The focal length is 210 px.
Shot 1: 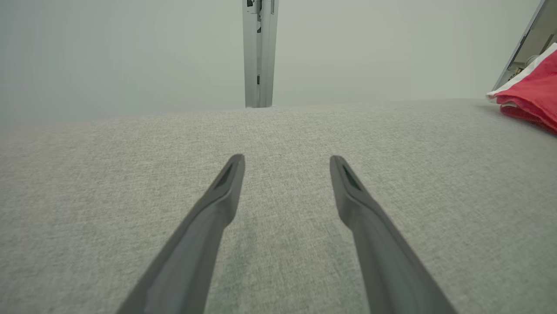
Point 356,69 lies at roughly 24.5 inches from the camera.
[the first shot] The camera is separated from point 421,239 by 4.8 inches.
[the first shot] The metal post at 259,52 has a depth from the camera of 20.7 inches.
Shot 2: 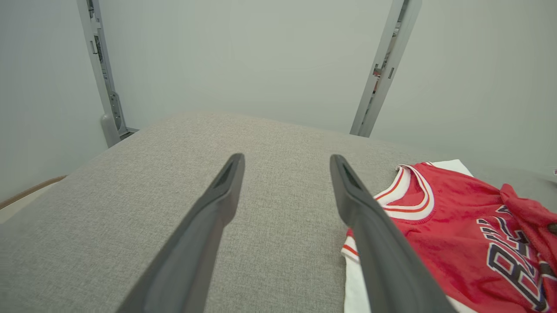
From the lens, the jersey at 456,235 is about 9.4 inches away.
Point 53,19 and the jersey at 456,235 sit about 34.0 inches from each other.
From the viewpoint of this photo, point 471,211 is 10.6 inches away.
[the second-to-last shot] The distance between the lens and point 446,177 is 6.8 inches.
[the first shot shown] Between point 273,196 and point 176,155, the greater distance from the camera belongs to point 176,155.
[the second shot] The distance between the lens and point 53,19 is 18.0 inches.
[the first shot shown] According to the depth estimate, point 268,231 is 4.8 inches from the camera.
